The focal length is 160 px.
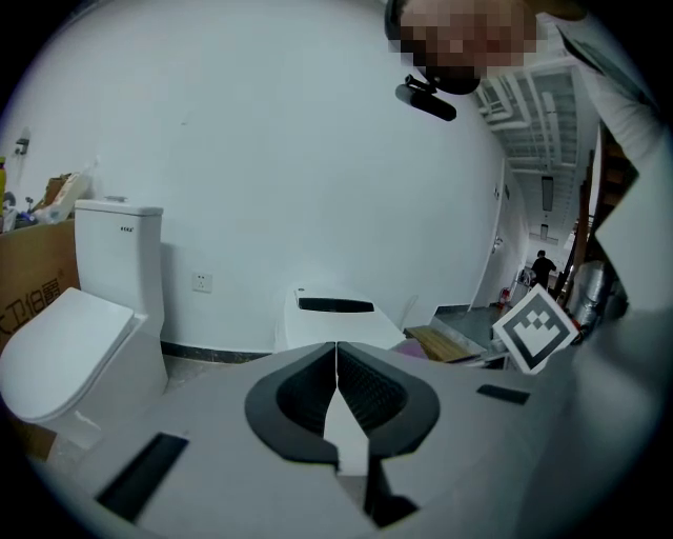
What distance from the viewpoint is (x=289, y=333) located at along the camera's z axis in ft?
1.228

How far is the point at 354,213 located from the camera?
0.696m

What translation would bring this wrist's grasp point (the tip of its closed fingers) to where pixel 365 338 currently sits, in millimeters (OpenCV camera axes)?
(79, 157, 337)

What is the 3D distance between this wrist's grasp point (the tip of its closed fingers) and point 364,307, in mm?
494

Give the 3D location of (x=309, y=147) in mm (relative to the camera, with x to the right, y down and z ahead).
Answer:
(-106, -477, 539)

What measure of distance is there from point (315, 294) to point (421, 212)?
767 mm

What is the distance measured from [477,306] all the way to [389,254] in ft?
6.384

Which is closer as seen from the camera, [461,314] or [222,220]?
[222,220]

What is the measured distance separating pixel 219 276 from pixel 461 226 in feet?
5.184

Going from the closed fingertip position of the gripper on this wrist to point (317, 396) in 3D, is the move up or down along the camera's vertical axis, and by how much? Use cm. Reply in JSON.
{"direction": "down", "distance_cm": 2.4}

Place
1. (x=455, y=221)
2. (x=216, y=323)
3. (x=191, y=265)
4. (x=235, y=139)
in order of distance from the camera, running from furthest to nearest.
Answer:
1. (x=455, y=221)
2. (x=216, y=323)
3. (x=191, y=265)
4. (x=235, y=139)

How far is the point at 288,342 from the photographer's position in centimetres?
34.8

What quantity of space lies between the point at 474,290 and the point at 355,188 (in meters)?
1.829

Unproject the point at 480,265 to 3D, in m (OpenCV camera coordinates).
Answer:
(1.573, -0.023, 1.394)

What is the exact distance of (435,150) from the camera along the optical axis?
0.757 meters

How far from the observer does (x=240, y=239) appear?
0.548 meters

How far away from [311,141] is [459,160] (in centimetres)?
108.4

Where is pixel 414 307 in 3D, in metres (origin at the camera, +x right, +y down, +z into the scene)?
(0.576, 0.295, 1.081)

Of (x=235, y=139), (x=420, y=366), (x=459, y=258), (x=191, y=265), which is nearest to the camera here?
(x=420, y=366)

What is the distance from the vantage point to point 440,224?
0.941 meters

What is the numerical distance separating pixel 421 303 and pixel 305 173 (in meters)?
1.126

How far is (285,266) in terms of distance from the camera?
25.46 inches

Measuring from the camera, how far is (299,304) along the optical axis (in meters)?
0.478

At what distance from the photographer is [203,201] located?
45.4 cm

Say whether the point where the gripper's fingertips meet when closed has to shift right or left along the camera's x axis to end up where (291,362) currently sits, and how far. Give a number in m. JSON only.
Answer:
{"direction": "left", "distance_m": 0.032}

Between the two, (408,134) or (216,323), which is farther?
(408,134)
